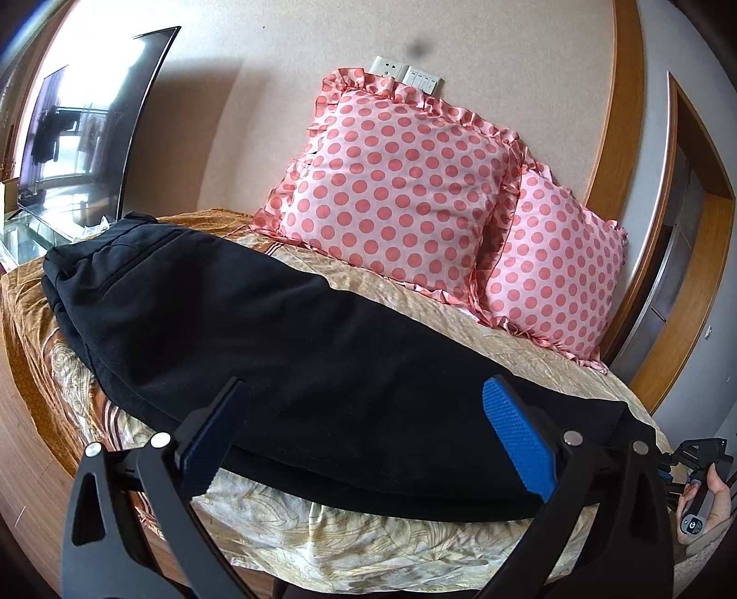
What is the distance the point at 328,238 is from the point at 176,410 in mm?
458

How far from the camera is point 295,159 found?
585 millimetres

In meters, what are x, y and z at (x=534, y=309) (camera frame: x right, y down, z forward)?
(0.366, 0.019, 0.544)

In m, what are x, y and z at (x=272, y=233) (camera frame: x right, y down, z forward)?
(-0.195, -0.137, 0.543)

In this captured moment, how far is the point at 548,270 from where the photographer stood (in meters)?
0.52

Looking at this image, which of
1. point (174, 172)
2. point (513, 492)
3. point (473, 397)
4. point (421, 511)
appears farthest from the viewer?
point (174, 172)

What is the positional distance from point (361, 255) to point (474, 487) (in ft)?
1.49

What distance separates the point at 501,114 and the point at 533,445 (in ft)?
2.50

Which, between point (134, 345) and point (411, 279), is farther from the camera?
point (411, 279)

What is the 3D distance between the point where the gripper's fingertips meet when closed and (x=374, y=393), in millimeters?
91

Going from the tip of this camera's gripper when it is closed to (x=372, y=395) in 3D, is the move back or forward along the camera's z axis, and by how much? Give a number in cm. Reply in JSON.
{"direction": "forward", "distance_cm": 8.0}

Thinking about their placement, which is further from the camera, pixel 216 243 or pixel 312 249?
pixel 312 249

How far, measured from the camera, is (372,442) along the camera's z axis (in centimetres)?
17.4

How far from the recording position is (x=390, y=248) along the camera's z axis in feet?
1.76

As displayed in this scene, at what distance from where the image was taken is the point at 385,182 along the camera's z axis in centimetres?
52.2

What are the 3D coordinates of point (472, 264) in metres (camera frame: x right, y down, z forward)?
(0.224, -0.079, 0.576)

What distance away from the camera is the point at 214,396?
0.14m

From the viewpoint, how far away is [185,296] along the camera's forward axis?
0.19 meters

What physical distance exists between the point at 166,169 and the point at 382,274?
732 millimetres

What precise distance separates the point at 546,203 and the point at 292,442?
65.8 centimetres

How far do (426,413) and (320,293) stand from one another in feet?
0.47

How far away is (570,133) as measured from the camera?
535mm

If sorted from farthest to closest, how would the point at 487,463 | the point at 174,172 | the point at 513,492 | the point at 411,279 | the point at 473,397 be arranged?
the point at 174,172 → the point at 411,279 → the point at 473,397 → the point at 487,463 → the point at 513,492

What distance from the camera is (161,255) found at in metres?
0.21

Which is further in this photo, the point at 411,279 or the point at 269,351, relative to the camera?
the point at 411,279

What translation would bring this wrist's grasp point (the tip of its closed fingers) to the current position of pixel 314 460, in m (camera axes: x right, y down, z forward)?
(-0.030, 0.054, 0.007)

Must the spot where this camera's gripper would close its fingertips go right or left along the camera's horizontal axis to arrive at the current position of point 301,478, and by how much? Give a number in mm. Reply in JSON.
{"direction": "left", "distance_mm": 35}
